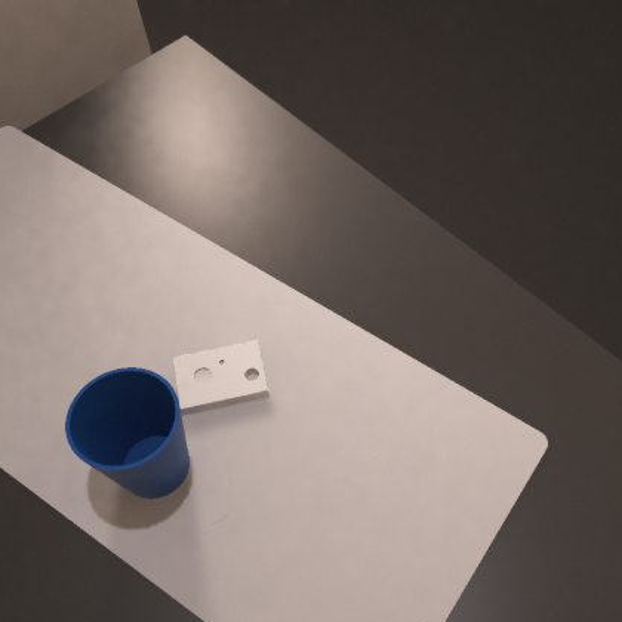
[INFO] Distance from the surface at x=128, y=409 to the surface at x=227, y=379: 91 millimetres
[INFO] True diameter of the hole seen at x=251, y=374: 13 millimetres
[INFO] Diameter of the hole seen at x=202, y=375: 16 millimetres
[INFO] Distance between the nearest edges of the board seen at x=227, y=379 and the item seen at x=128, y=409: 20 millimetres
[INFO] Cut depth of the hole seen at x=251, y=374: 11 millimetres
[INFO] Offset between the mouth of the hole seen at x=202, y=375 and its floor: 3 millimetres
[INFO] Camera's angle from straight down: 33°
